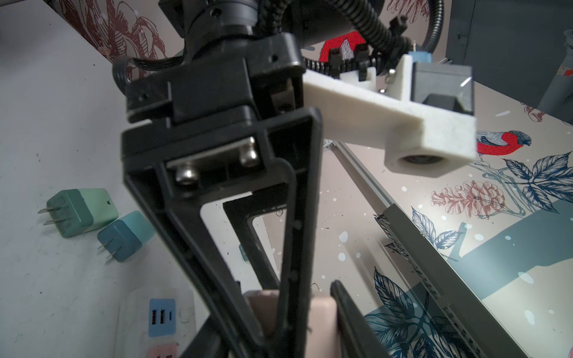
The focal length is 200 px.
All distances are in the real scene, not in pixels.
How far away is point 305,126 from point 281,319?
5.7 cm

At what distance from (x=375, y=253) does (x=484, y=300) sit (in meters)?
0.24

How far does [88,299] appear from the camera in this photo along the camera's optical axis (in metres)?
0.20

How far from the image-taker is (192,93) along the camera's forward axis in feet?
0.22

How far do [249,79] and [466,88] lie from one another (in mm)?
98

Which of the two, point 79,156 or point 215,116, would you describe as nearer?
point 215,116

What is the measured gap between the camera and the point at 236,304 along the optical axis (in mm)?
65

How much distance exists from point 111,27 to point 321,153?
65.1cm

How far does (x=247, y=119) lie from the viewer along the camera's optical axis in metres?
0.06

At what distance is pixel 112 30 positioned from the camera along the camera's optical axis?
0.46m

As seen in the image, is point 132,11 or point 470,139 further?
point 132,11

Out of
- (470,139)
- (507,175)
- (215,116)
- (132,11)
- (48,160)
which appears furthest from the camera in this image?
(507,175)

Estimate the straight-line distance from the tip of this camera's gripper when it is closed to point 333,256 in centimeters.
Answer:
61.3

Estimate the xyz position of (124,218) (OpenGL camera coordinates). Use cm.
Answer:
(-19.7, -4.9, -24.6)

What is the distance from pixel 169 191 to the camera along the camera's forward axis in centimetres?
6.3

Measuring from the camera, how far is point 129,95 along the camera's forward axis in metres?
0.07

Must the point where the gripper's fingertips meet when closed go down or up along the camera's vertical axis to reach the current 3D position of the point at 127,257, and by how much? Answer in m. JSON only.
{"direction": "down", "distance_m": 0.042}

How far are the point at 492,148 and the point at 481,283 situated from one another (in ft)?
1.28

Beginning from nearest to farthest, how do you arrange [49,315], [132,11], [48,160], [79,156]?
[49,315], [48,160], [79,156], [132,11]

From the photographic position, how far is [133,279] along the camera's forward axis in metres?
0.24

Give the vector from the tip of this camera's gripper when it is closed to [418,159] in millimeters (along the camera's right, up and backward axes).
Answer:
(67, 58, -6)

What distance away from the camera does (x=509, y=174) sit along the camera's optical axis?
0.57m

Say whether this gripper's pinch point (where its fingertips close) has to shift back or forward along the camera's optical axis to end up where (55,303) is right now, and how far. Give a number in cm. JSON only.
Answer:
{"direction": "forward", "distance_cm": 8.2}

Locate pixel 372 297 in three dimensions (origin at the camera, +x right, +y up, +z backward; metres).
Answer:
(0.239, -0.317, -0.556)

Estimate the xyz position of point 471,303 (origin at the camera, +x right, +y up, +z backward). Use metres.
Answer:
(0.325, -0.208, -0.350)

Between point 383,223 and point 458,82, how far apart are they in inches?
18.47

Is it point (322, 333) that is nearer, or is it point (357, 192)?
point (322, 333)
